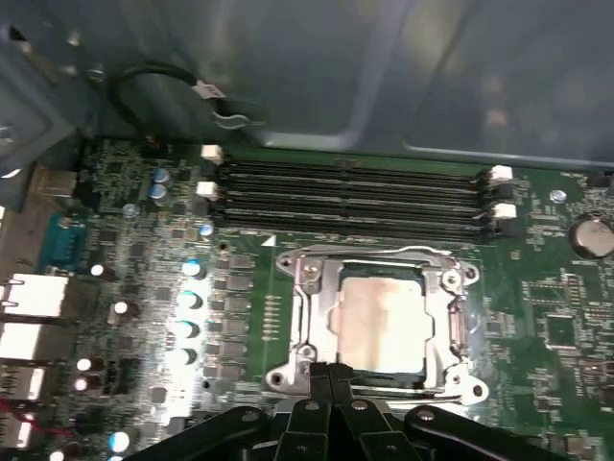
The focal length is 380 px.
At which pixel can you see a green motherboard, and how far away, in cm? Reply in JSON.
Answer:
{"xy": [126, 289], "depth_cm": 18.4}

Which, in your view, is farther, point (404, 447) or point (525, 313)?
point (525, 313)

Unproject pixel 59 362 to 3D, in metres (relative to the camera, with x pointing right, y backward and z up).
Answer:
(-0.111, -0.170, -0.058)

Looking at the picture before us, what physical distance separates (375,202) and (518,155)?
0.083 m

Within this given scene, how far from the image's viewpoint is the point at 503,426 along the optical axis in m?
0.174

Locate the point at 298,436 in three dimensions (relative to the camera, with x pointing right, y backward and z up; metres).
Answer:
(-0.001, -0.094, -0.050)

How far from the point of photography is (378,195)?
0.201 m

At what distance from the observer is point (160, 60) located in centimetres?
15.3

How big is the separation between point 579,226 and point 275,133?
16.7 cm

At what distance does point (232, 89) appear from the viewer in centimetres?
17.1

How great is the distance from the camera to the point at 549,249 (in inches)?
7.84

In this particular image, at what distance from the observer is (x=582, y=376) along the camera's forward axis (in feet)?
0.598

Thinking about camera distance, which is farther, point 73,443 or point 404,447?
point 73,443

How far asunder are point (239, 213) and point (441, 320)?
0.112m

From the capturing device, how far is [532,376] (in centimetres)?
18.1

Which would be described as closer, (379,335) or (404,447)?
(404,447)

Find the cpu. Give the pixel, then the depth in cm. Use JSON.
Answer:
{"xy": [381, 320], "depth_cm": 17.8}

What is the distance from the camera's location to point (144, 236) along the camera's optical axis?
0.193m

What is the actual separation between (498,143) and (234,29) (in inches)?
5.53
